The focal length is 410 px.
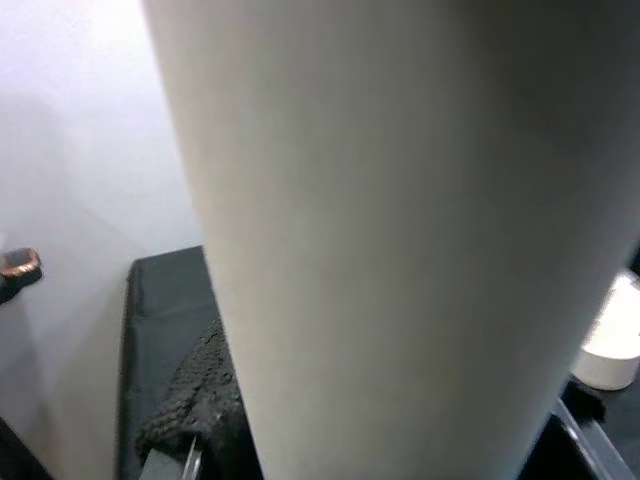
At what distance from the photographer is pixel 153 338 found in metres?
0.44

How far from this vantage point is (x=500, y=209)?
50 millimetres

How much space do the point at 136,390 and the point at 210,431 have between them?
35.5 centimetres

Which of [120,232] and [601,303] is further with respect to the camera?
[120,232]

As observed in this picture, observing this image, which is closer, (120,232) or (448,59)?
(448,59)

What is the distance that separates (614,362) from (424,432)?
34.7 centimetres

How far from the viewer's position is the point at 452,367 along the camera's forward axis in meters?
0.06

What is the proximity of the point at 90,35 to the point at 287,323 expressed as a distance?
1.978 feet

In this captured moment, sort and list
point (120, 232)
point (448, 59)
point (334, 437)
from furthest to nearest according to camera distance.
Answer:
point (120, 232)
point (334, 437)
point (448, 59)

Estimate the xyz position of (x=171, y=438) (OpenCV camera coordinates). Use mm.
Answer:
(-23, 31, 63)

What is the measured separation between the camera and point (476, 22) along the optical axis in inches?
1.79

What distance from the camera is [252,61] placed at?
0.168ft

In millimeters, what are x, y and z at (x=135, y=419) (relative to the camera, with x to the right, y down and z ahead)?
(-157, 151, 339)

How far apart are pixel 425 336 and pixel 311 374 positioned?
0.02m

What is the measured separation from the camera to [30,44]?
0.49 m

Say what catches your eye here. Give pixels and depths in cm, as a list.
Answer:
- leg (399, 250): 5.2 cm

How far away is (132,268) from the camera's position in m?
0.61

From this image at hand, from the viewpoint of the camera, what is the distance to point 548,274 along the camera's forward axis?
0.05m
